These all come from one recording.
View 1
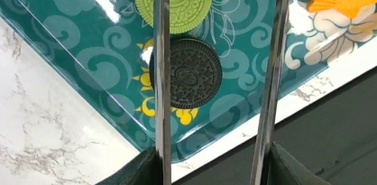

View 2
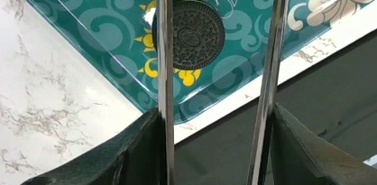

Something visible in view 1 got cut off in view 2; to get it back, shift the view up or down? up
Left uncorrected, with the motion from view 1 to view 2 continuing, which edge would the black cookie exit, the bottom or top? top
